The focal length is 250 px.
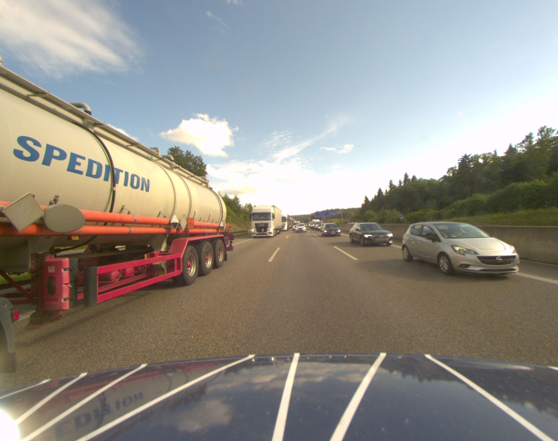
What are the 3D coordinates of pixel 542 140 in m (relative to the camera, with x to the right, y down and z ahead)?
(77.25, -23.19, 69.19)

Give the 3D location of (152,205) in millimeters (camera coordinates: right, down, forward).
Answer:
(-2630, -305, 5627)

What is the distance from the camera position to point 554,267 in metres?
7.29

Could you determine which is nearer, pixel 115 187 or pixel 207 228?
pixel 115 187

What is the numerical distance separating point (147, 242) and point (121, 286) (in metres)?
1.02

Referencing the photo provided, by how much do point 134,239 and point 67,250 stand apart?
3.05 ft

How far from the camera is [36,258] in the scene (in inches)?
143

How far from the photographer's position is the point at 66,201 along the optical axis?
3.63 metres

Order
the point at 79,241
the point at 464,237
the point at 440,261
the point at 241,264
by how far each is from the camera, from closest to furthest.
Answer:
the point at 79,241 → the point at 440,261 → the point at 464,237 → the point at 241,264

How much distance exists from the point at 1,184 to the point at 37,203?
0.45 m

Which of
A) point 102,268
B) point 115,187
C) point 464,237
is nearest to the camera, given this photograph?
point 115,187

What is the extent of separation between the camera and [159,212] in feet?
19.3

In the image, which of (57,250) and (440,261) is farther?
(440,261)

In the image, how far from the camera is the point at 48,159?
135 inches

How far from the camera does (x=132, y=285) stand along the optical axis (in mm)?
5465

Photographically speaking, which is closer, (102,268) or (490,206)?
(102,268)

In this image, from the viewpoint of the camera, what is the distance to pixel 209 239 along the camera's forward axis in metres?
10.0

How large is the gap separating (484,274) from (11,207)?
857 centimetres

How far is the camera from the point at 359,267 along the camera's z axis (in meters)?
8.77

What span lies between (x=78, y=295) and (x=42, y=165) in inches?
67.4

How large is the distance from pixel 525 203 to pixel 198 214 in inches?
2044

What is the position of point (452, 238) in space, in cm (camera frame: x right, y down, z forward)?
(575, 59, 796)

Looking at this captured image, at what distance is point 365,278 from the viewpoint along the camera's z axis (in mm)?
7258
